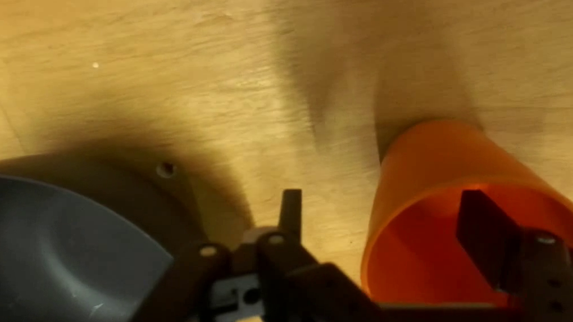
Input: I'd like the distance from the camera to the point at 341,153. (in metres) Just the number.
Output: 0.229
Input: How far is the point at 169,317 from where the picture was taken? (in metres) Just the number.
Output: 0.090
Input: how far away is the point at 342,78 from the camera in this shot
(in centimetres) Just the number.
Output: 21.1
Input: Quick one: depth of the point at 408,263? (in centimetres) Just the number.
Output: 19.1
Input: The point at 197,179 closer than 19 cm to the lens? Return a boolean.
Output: False
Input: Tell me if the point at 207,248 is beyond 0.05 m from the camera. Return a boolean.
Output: True
